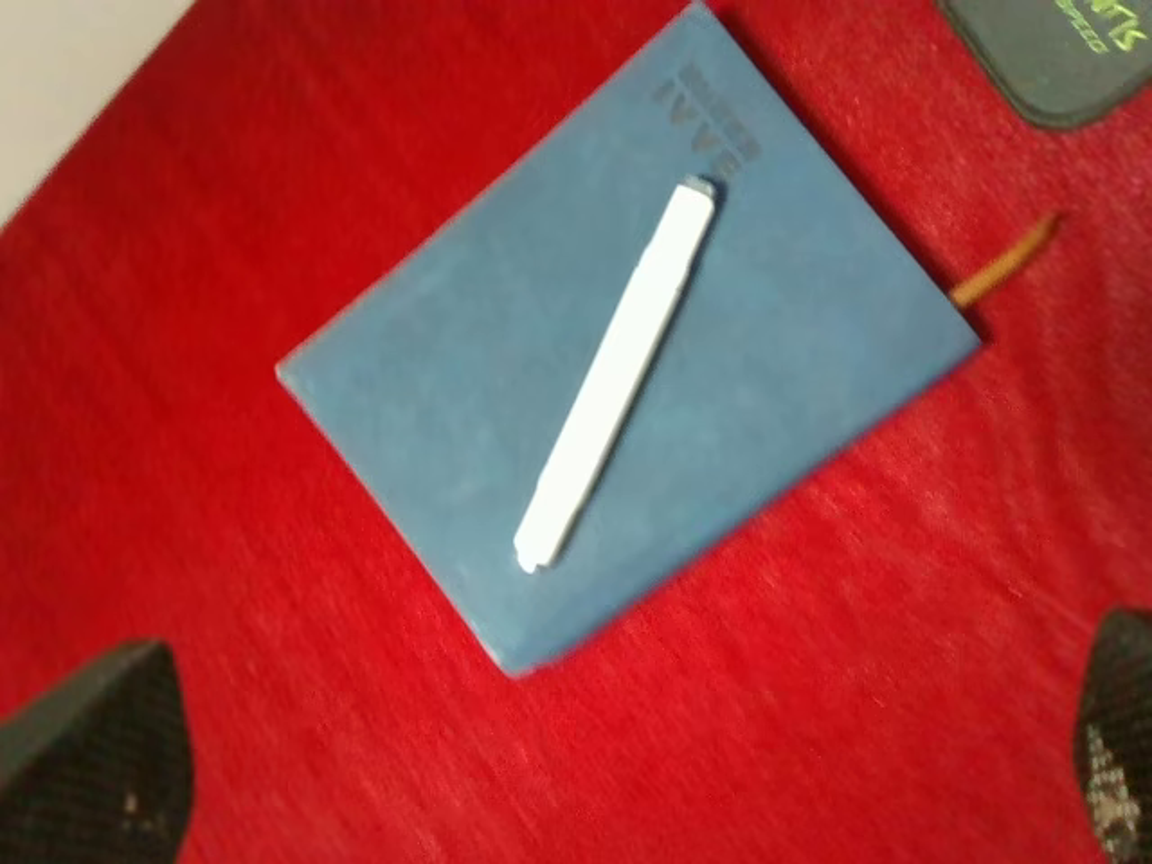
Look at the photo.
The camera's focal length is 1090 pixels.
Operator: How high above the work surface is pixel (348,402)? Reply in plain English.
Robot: Measured up from the work surface, pixel (348,402) is at 1.8 cm.
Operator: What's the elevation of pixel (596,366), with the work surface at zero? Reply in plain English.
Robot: Pixel (596,366) is 2.8 cm above the work surface.
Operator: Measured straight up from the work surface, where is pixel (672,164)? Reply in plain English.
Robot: Relative to the work surface, the height of pixel (672,164) is 1.6 cm.
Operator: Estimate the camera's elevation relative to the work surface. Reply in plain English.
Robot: The camera is 40.9 cm above the work surface.
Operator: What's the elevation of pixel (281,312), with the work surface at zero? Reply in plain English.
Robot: Relative to the work surface, the height of pixel (281,312) is 0.0 cm.
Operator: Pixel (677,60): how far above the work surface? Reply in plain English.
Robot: Relative to the work surface, the height of pixel (677,60) is 1.7 cm.
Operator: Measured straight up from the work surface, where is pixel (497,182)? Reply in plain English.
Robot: Relative to the work surface, the height of pixel (497,182) is 1.6 cm.
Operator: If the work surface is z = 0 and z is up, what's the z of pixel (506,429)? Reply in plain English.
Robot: Measured up from the work surface, pixel (506,429) is at 1.6 cm.
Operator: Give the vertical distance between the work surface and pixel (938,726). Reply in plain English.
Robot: Pixel (938,726) is 0.0 cm above the work surface.
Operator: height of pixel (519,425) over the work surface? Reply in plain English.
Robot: Measured up from the work surface, pixel (519,425) is at 1.6 cm.
